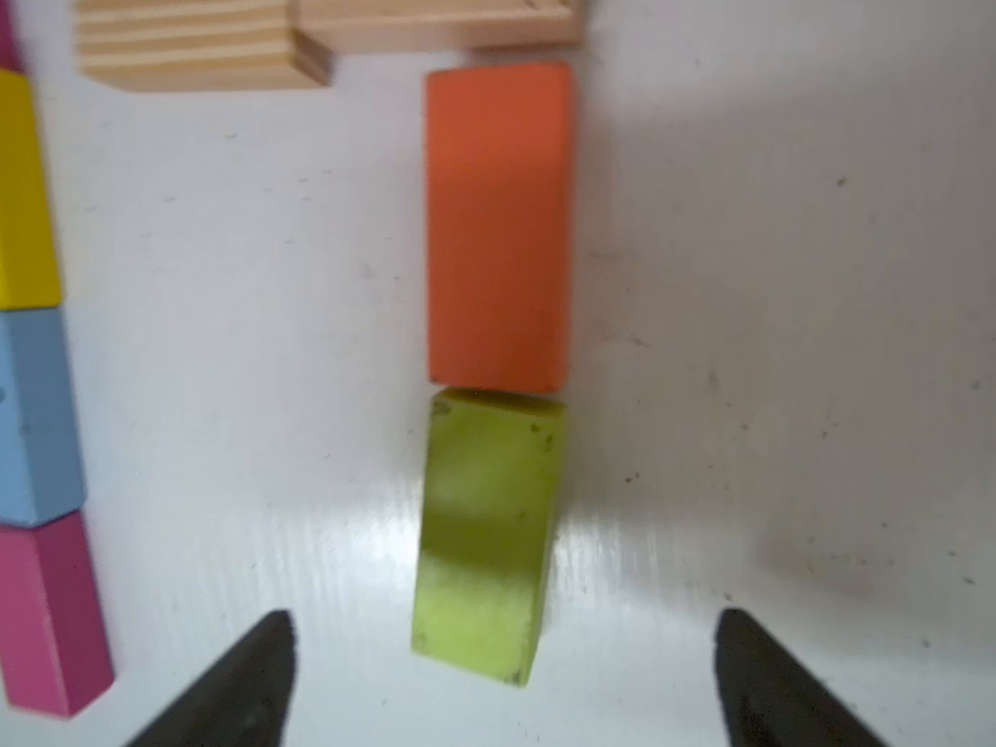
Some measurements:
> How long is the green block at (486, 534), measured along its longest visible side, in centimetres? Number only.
6.4
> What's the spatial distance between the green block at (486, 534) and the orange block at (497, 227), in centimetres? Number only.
6.5
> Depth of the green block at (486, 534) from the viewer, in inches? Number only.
4.5
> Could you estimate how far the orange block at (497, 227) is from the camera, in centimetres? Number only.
10.4
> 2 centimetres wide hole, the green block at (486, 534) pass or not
no
